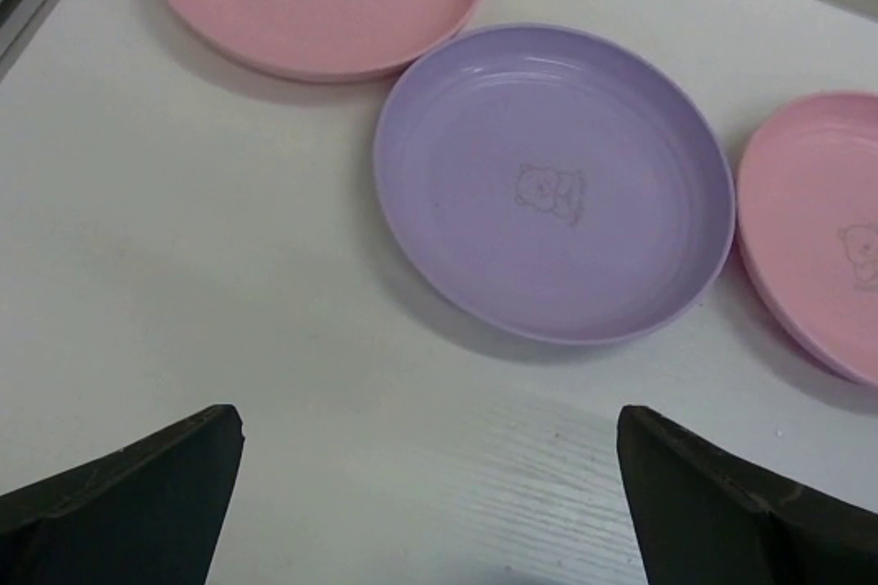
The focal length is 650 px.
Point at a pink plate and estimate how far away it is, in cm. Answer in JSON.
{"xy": [300, 12], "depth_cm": 37.9}
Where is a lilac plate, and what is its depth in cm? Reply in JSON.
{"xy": [554, 183], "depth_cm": 36.2}
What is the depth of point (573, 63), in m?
0.38
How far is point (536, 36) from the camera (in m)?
0.37
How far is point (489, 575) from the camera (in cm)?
29.2
